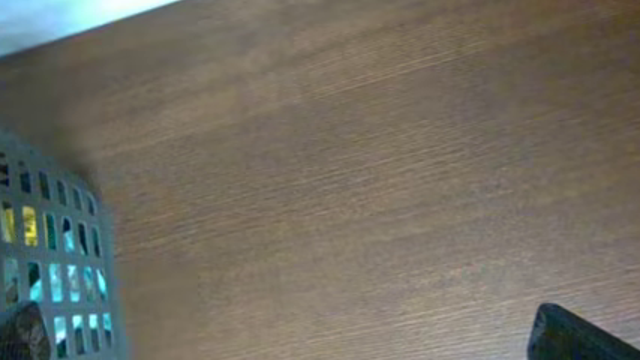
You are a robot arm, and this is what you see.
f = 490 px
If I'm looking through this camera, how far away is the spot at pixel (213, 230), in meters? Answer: 0.439
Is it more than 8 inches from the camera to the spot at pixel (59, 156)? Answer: Yep.
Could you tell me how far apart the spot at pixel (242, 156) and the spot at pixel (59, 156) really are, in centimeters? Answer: 19.0
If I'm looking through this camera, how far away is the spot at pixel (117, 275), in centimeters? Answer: 43.9
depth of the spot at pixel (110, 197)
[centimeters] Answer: 45.6
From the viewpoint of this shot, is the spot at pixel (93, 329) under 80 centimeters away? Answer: Yep.
